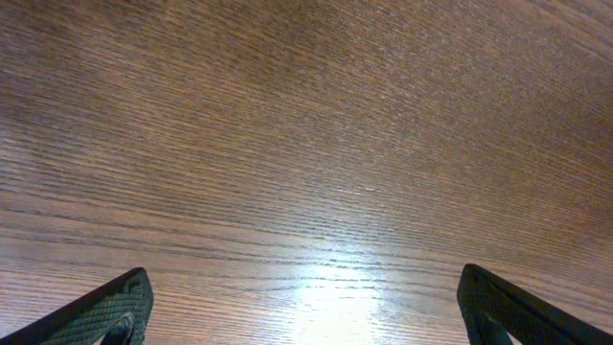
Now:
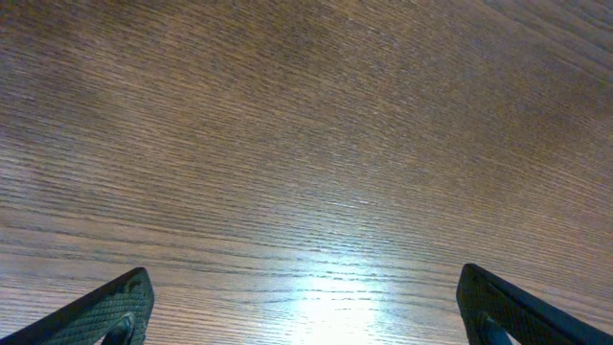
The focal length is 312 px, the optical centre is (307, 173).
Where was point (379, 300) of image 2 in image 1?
[383, 289]
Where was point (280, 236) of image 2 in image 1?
[283, 222]
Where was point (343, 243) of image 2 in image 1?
[348, 231]
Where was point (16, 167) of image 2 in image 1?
[14, 148]
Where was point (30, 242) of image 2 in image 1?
[29, 226]
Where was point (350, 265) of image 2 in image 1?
[354, 254]
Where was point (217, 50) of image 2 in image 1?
[221, 28]
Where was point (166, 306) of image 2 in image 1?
[168, 292]
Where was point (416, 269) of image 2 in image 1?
[421, 258]
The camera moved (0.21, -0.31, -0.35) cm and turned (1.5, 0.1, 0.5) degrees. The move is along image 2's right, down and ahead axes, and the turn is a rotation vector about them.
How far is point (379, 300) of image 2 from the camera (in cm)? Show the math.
Same point in image 1: (383, 289)
Lens distortion: small
Without the rotation = (383, 289) rotated by (-1.5, -0.1, -0.5) degrees = (384, 298)
Parallax in x = 384 - 379 = 5 px, too small to triangulate
Estimated depth: about 17.9 cm
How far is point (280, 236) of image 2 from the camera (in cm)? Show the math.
Same point in image 1: (283, 222)
Lens distortion: small
Without the rotation = (283, 222) rotated by (-1.5, -0.1, -0.5) degrees = (283, 231)
Parallax in y = 231 - 236 = -5 px, too small to triangulate
Estimated depth: about 15.3 cm
